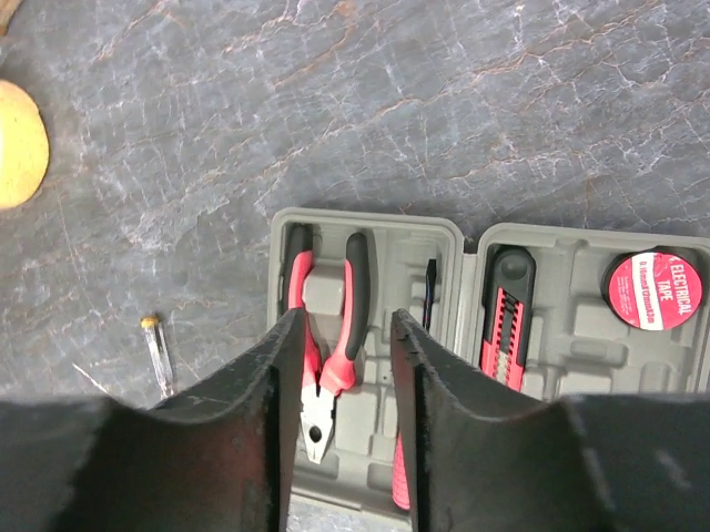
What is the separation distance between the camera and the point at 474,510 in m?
0.063

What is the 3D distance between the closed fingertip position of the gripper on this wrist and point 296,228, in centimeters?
14.2

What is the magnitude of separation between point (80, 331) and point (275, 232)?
22.0 cm

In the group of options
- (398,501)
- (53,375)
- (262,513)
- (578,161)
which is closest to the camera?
(262,513)

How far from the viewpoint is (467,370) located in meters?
0.092

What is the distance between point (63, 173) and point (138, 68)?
11.1 centimetres

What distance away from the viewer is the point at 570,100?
248 millimetres

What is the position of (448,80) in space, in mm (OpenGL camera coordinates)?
(59, 115, -265)

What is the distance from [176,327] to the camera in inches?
13.48

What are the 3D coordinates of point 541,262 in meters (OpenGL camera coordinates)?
(0.112, 0.003, -0.256)

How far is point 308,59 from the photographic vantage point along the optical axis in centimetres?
28.8

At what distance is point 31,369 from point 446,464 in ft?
1.487

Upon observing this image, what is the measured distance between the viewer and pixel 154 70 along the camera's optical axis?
1.056ft

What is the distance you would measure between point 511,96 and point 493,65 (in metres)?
0.022

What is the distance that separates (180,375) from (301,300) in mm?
137

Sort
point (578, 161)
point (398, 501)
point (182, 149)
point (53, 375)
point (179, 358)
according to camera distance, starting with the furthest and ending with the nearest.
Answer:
point (53, 375) > point (179, 358) > point (182, 149) > point (398, 501) > point (578, 161)

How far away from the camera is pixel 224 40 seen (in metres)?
0.303

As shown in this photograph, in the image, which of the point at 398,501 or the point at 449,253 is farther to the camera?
the point at 398,501

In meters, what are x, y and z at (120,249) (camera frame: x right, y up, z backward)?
(-0.188, 0.014, -0.349)

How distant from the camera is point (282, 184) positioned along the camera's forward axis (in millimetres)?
303

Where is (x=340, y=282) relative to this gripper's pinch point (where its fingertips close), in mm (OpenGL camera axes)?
(-6, 8, -128)

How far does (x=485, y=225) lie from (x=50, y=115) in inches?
14.01

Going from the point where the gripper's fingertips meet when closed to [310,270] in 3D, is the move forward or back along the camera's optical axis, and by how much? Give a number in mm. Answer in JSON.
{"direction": "forward", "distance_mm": 140}

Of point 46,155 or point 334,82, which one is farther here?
point 46,155

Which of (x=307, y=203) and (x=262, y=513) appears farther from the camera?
(x=307, y=203)

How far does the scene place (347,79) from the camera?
0.283 m

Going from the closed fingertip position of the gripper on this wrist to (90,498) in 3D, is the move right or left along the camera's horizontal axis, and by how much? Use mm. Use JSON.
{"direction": "left", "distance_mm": 18}
